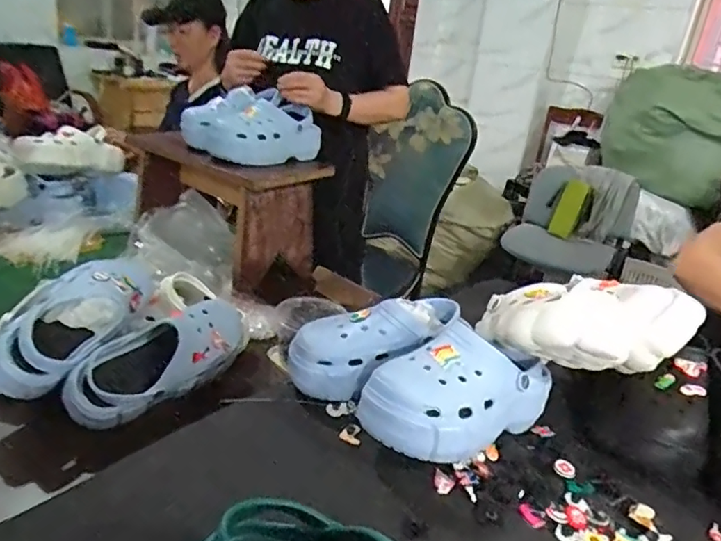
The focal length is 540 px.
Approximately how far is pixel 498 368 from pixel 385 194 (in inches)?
57.85

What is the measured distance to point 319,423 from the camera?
24.88 inches

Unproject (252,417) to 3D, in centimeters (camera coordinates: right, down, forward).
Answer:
(-12.4, 16.9, 62.1)

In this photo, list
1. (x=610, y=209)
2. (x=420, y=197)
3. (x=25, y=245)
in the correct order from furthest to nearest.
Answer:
(x=610, y=209) → (x=420, y=197) → (x=25, y=245)

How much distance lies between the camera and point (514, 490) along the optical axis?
1.872ft

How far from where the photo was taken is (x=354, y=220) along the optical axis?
145.0cm

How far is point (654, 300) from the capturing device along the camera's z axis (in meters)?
0.633

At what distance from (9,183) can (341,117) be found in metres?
0.718

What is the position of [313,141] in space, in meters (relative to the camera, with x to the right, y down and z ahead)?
(-0.103, -0.282, 1.183)

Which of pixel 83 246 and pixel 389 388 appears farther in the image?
pixel 83 246

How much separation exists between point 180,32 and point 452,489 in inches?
67.71

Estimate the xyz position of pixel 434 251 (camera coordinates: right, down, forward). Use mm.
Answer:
(338, -88, 2482)

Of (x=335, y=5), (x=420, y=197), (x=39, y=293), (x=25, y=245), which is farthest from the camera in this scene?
(x=420, y=197)

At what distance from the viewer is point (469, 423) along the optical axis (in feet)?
1.849

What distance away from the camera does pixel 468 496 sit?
0.555m

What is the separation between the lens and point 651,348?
61.5 centimetres

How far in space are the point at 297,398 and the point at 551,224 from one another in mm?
2047

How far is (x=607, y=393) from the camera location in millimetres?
655

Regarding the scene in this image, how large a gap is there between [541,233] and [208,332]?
1.996 meters

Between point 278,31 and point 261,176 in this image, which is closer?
point 261,176

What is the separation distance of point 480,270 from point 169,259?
5.342ft

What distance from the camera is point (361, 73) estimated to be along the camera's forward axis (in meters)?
1.328

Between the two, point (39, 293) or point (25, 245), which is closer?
point (39, 293)
